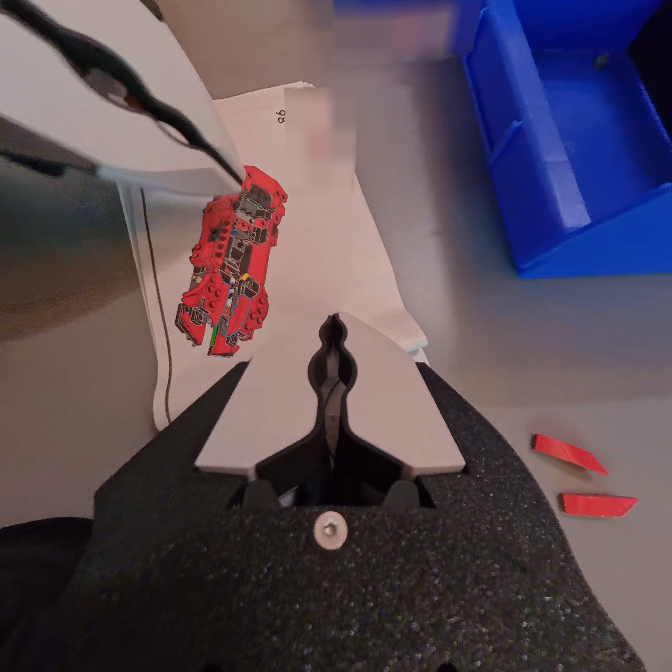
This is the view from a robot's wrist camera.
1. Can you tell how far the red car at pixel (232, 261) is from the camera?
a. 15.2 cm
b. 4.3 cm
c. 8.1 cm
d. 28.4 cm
a
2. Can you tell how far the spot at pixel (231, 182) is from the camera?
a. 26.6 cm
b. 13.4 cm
b
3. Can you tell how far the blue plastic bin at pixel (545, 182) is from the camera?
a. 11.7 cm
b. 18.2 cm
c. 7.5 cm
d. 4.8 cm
a
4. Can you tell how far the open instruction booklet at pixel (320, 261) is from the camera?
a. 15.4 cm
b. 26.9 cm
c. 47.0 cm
a
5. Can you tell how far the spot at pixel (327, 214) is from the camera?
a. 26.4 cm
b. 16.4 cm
b
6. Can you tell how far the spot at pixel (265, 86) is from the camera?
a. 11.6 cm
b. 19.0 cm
b
